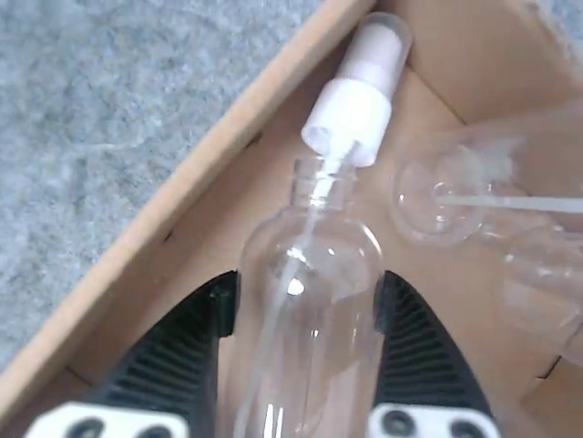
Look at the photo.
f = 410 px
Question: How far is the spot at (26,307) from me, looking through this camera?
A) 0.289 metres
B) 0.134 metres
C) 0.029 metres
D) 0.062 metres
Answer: B

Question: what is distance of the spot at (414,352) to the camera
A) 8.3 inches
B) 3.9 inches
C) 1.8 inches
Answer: B

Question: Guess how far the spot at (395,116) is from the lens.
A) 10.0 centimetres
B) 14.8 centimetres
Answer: B

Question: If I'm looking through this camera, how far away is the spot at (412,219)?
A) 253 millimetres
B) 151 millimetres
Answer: B

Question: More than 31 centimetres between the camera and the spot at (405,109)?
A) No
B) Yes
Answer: A

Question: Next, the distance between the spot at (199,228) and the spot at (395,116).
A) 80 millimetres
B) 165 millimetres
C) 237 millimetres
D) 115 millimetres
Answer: A

